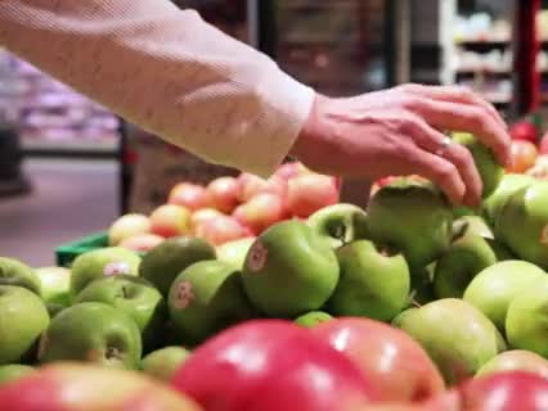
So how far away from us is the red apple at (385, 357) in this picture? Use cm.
77.6

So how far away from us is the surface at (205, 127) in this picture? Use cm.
96.6

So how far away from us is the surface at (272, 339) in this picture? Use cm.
69.3

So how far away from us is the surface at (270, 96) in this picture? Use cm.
96.2

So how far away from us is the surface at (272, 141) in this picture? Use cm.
97.2

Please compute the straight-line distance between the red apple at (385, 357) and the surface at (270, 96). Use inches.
10.0

